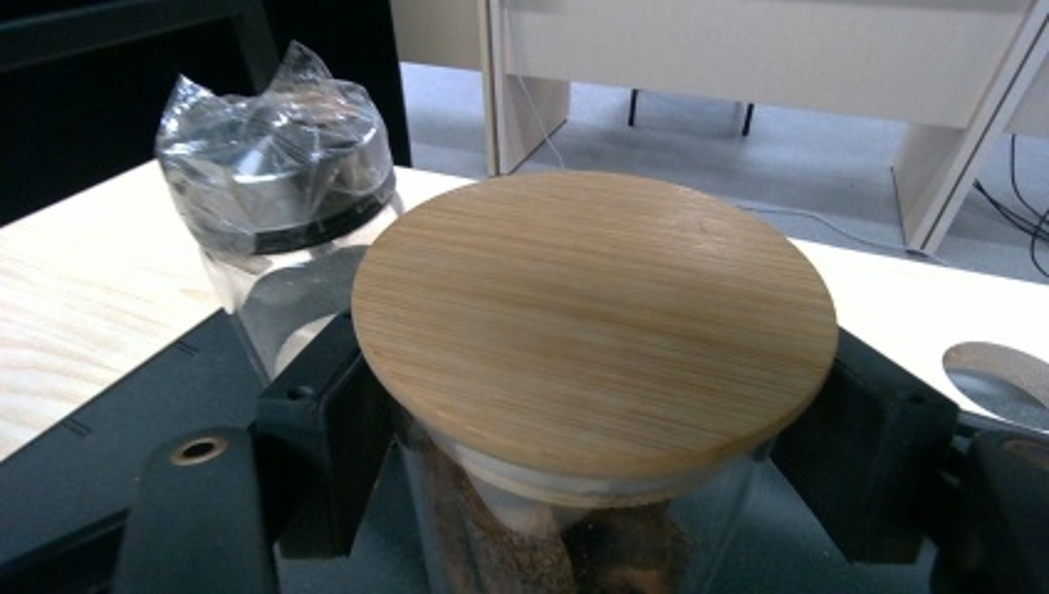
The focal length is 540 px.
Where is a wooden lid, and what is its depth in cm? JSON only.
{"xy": [595, 322], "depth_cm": 6.0}
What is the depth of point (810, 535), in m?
0.162
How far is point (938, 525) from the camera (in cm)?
6.2
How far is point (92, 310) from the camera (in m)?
0.272
